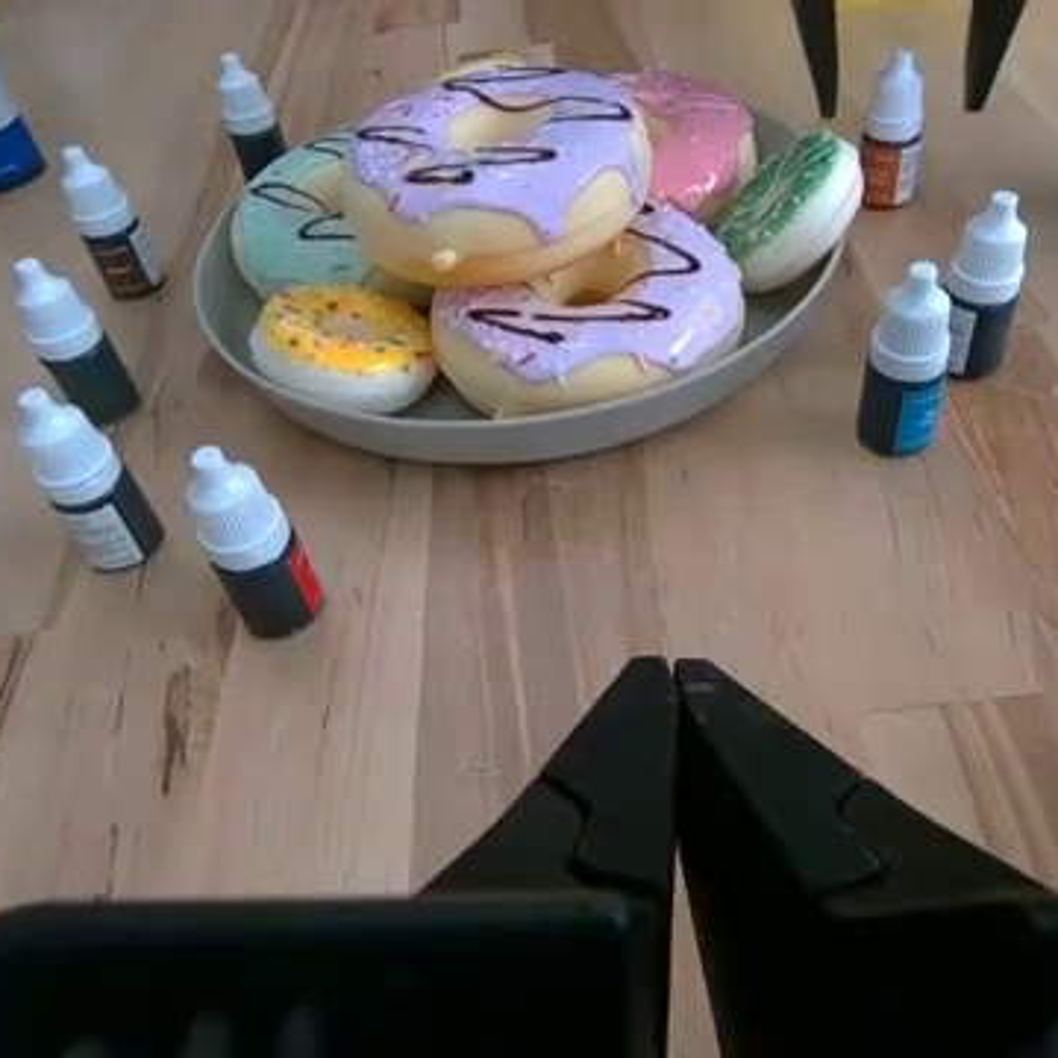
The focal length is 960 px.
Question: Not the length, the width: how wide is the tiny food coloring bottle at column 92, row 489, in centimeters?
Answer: Something like 1.7 centimeters.

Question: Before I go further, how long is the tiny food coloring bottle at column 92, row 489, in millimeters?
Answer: 48 millimeters end to end.

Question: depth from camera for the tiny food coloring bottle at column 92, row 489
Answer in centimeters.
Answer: 21.6 centimeters, roughly.

